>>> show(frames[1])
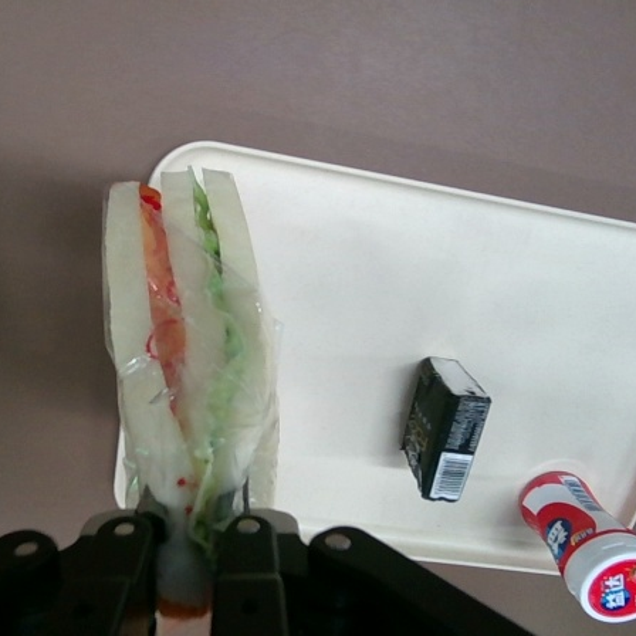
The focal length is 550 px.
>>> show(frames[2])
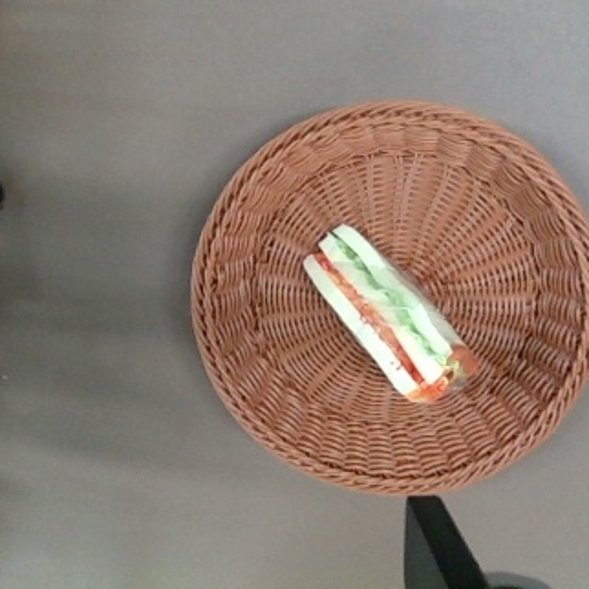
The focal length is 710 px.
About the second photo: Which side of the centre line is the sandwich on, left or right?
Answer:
right
